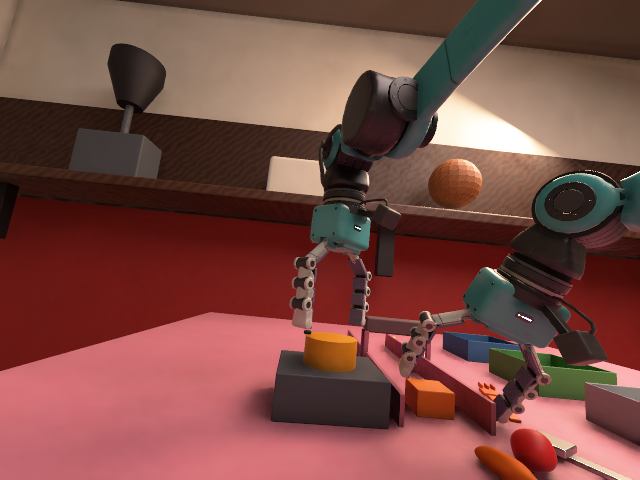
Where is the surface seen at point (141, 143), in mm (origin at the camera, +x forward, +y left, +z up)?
(1414, 885, 478)

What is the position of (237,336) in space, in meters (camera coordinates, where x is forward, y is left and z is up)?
(0.725, 0.210, -0.245)

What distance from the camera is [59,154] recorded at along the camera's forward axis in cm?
165.9

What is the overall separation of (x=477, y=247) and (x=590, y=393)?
1356 millimetres

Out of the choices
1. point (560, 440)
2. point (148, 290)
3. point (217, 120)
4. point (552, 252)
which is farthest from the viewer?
point (217, 120)

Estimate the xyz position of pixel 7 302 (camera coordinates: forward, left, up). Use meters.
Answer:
(1.507, 1.650, -0.330)

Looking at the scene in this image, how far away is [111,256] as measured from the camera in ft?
5.120

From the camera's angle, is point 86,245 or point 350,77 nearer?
point 86,245

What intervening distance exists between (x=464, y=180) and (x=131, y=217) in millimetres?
1774

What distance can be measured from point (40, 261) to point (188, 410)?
1.842m

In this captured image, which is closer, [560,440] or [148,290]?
[560,440]

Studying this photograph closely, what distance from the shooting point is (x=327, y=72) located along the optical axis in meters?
1.806

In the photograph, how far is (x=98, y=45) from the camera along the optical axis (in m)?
1.783

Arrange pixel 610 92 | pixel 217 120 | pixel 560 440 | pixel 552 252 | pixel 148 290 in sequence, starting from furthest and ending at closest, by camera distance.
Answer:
pixel 610 92
pixel 217 120
pixel 148 290
pixel 560 440
pixel 552 252

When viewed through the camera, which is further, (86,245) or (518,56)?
(518,56)

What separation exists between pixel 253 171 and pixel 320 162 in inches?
53.78

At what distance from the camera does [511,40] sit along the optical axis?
1.842 metres

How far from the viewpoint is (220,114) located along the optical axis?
5.707ft

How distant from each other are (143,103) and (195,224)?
0.686 meters

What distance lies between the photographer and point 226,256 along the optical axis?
1581 millimetres

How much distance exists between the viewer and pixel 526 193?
1.715m

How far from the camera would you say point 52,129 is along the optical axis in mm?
1680

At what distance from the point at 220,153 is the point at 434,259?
54.65 inches
